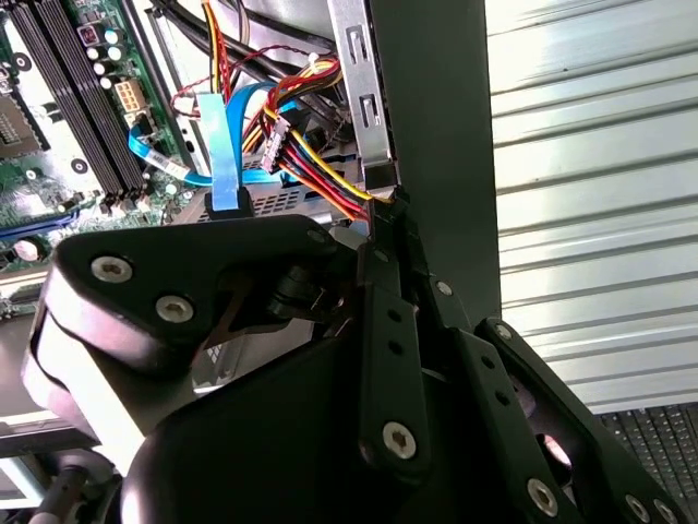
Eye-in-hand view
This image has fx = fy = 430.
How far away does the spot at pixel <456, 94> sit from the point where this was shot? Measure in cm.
about 14.7 centimetres
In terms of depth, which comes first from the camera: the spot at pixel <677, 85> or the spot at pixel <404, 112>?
the spot at pixel <404, 112>
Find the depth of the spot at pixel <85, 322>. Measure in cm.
about 6.8 centimetres
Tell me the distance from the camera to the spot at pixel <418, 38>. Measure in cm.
about 13.8 centimetres
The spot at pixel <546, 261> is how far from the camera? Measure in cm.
about 38.7 centimetres
